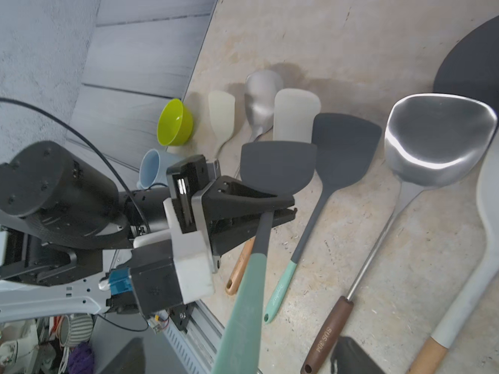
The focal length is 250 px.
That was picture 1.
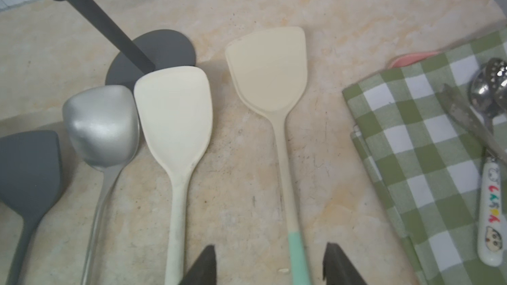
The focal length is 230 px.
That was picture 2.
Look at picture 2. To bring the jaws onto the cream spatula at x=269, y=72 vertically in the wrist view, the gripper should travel 1.2 centimetres up.
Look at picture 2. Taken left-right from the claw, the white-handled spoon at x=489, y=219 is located 18.0 centimetres to the right.
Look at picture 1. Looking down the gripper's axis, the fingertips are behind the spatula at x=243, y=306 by 2.7 centimetres.
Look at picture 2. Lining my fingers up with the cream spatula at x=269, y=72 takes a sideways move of 0.8 centimetres to the left.
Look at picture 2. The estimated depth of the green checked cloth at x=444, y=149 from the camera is 21.4 centimetres.
